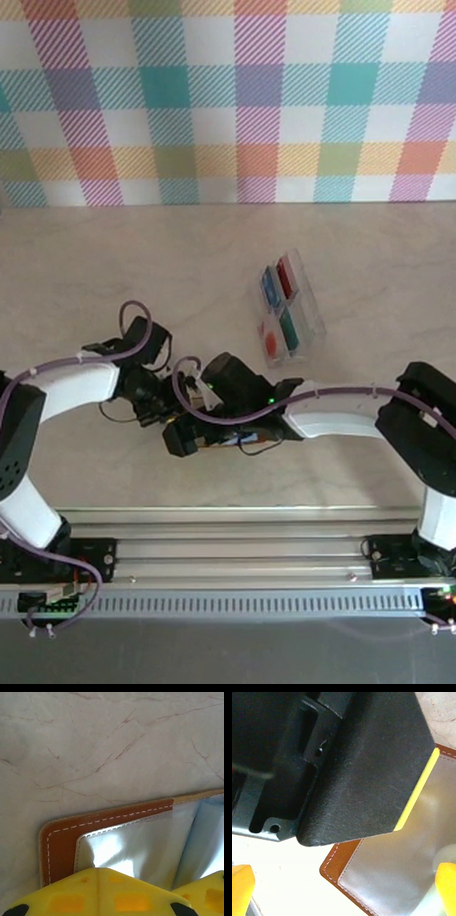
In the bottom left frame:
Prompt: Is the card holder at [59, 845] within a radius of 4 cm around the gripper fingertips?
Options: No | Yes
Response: Yes

